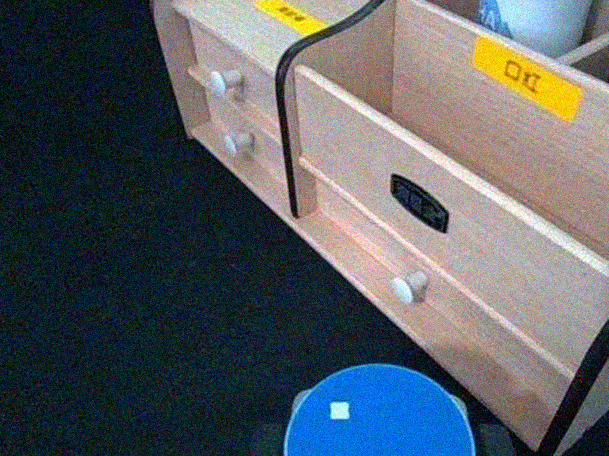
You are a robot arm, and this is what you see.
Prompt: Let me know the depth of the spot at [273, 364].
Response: roughly 0.248 m

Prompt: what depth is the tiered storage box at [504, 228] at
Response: roughly 0.178 m

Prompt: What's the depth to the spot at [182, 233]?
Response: roughly 0.309 m

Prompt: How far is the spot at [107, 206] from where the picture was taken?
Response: roughly 0.330 m

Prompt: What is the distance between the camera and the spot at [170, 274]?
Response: roughly 0.289 m

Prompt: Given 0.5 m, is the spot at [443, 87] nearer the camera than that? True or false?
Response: true

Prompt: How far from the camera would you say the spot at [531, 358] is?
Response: roughly 0.199 m

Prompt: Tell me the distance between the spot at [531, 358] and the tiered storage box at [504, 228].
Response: roughly 0.055 m

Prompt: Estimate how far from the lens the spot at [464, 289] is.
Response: roughly 0.209 m

